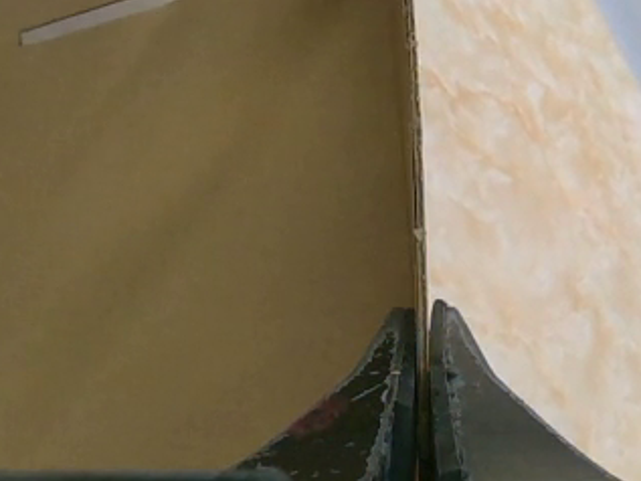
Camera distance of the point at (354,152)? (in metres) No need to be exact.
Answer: 0.20 metres.
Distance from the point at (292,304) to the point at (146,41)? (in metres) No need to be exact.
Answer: 0.09 metres.
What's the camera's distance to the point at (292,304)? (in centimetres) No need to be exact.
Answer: 20 centimetres.
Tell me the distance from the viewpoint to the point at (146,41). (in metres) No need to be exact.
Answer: 0.24 metres.
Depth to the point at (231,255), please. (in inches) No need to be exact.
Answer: 8 inches.
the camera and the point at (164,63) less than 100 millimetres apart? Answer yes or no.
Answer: No.
